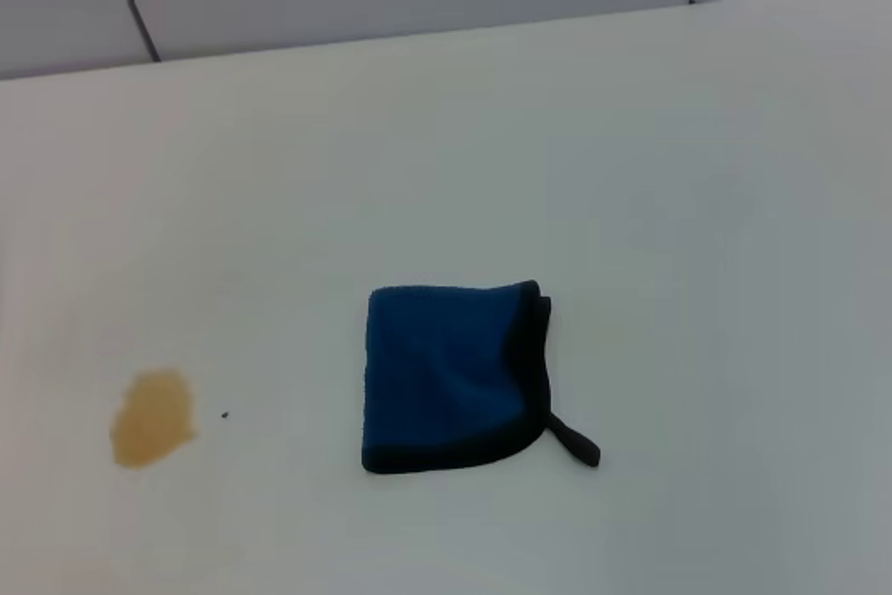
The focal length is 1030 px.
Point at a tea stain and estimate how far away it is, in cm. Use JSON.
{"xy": [154, 421], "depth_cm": 60.3}
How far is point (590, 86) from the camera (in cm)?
74.6
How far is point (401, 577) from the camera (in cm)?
53.4
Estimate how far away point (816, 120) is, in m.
0.708
